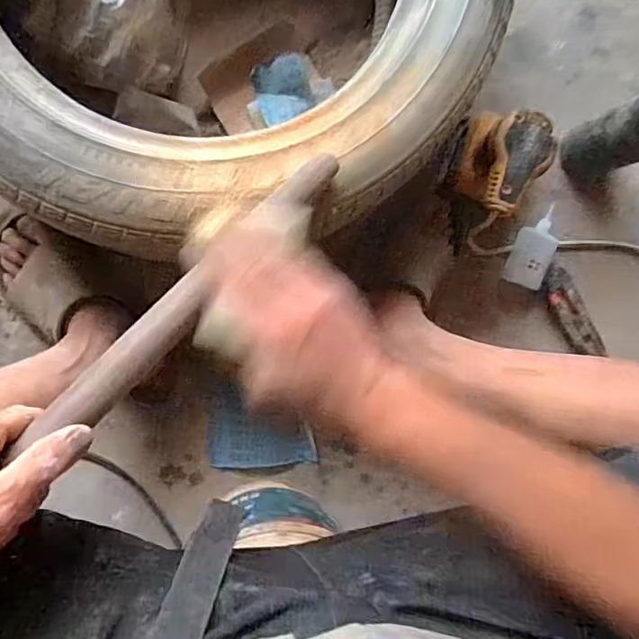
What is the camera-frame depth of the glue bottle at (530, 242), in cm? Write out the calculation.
Edges: (553, 204), (517, 285)
Real size parallel to the image plane ≈ 11.3 cm
Apparent size = √((553 − 517)² + (285 − 204)²) = 89 px
Focal length ≈ 540 px
Distance from the camera = focal length × real size ÷ apparent size = 540 × 11.3 ÷ 89 = 68.6 cm
